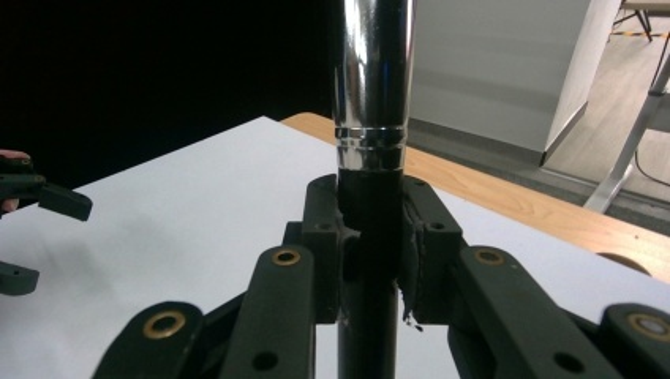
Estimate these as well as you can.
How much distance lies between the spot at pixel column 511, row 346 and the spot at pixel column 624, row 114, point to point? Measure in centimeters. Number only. 261.3
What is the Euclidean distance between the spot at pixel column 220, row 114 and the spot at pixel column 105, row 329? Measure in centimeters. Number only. 97.0
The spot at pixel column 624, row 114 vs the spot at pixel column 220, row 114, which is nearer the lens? spot at pixel column 220, row 114
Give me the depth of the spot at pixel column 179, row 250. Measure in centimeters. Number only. 35.0
